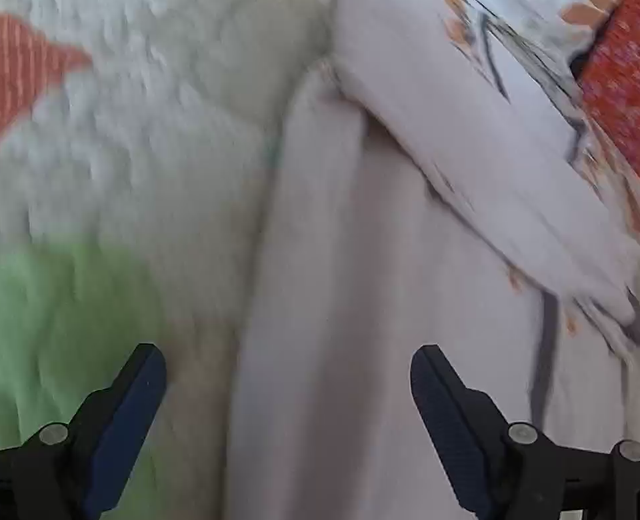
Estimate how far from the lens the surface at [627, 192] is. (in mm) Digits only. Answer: 484
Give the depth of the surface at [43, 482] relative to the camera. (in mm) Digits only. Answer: 53
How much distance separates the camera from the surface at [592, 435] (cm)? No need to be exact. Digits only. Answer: 26
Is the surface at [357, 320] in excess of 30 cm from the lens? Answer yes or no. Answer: no
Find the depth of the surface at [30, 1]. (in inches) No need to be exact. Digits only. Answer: 5
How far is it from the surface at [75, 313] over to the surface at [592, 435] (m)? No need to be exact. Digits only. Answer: 0.36
